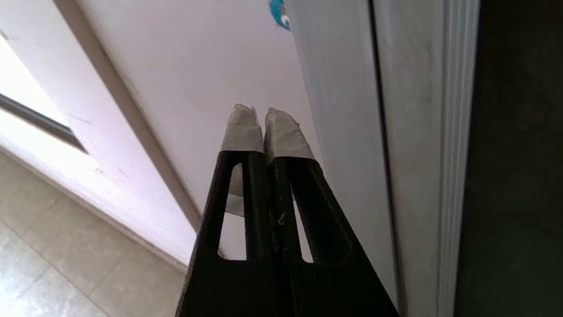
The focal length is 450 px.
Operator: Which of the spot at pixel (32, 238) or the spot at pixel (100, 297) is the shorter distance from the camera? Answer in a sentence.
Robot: Weighing the spot at pixel (32, 238) against the spot at pixel (100, 297) for camera distance, the nearer is the spot at pixel (100, 297).
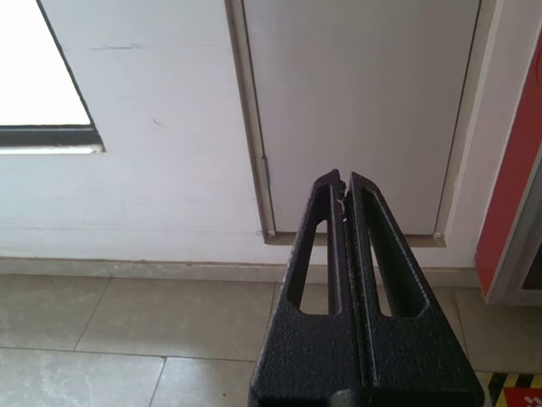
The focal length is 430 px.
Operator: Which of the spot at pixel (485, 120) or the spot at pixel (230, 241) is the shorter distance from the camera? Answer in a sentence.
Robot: Weighing the spot at pixel (485, 120) against the spot at pixel (230, 241) for camera distance, the nearer is the spot at pixel (485, 120).
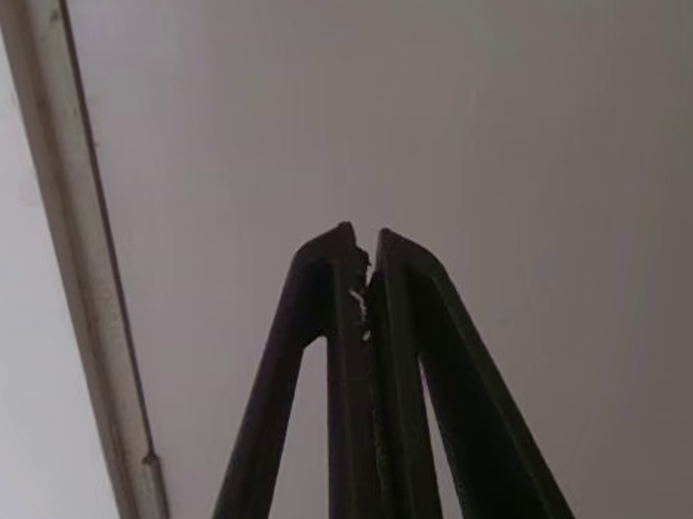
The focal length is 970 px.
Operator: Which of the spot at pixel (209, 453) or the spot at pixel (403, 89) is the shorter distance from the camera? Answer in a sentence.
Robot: Weighing the spot at pixel (209, 453) against the spot at pixel (403, 89) for camera distance, the nearer is the spot at pixel (403, 89).
